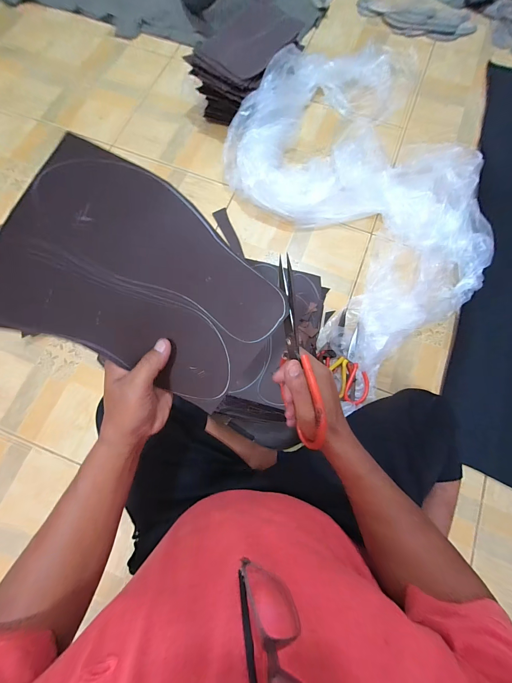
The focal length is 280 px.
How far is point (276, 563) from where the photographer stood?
0.830 ft

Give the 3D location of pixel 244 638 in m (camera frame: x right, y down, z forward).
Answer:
(-0.007, 0.190, 0.180)

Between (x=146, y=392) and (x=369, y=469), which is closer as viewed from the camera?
(x=146, y=392)

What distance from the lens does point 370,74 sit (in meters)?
0.85

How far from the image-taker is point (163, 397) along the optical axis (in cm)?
32.6

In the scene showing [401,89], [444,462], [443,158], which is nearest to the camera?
[444,462]

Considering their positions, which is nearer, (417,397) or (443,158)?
(417,397)

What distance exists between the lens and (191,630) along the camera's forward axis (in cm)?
19.1

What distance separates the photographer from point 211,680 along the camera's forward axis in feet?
0.53

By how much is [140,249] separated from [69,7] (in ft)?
4.35

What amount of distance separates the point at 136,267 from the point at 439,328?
2.332 ft

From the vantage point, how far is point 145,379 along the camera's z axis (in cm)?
28.0

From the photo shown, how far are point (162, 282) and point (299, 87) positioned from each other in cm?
90.3

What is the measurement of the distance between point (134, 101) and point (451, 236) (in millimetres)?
1007

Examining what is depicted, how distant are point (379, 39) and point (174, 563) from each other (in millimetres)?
1532

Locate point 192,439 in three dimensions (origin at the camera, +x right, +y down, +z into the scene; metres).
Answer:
(-0.118, 0.180, 0.518)

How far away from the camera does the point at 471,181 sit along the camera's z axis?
716 millimetres

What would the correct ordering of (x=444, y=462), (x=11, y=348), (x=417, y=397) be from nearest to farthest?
(x=444, y=462) → (x=417, y=397) → (x=11, y=348)

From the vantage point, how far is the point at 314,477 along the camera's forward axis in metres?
0.48

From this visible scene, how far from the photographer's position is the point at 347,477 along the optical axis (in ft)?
1.06

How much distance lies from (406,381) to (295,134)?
775mm

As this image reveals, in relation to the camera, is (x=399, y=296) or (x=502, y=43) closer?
(x=399, y=296)

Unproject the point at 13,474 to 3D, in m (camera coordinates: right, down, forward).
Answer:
(-0.524, 0.287, 0.609)
